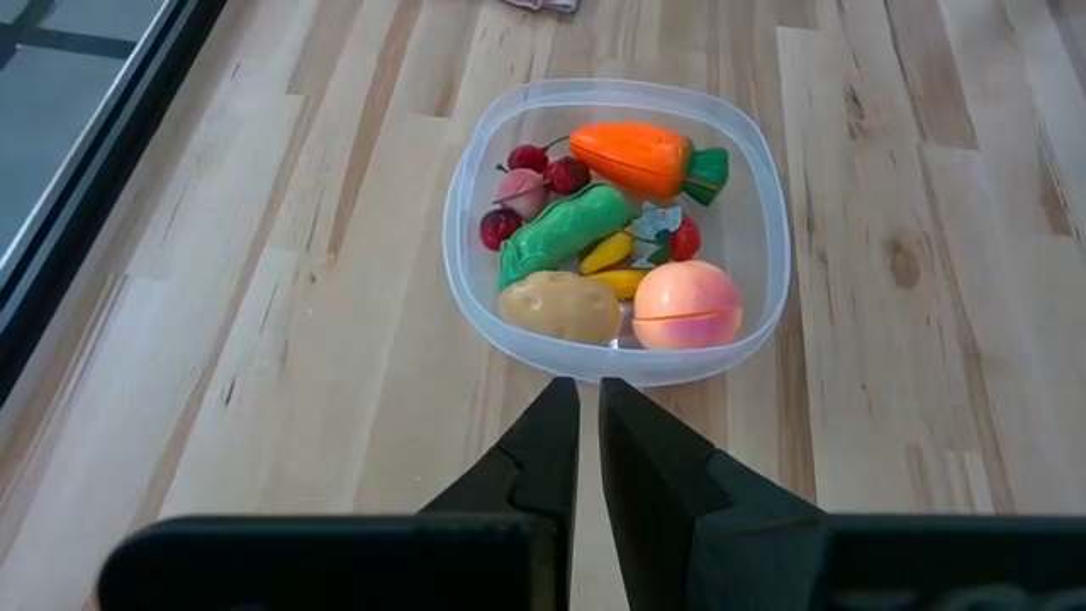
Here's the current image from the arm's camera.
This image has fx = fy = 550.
Give your best guess for how wide the green pepper located at (594,213) is. Use a full sentence.
Answer: The estimated width of the green pepper located at (594,213) is 2.9 cm.
How long is the tan potato located at (555,304) please? Use a full sentence.
Answer: The object referred to as the tan potato located at (555,304) is roughly 6.3 cm long.
Set the gripper width for the tan potato located at (555,304): how wide is it? Use a full sentence.
Answer: The tan potato located at (555,304) measures 3.3 cm across.
What's the real length of the green pepper located at (594,213), longest dimension? Use a full sentence.
Answer: The longest side of the green pepper located at (594,213) is approximately 7.8 cm.
The green pepper located at (594,213) to the tan potato located at (555,304), how far? Use a full sentence.
Answer: The distance separating the green pepper located at (594,213) and the tan potato located at (555,304) is roughly 5.9 cm.
Depth reading at the tan potato located at (555,304)? Use a full sentence.
Answer: Along the camera's viewing axis, the tan potato located at (555,304) is 27.1 cm out.
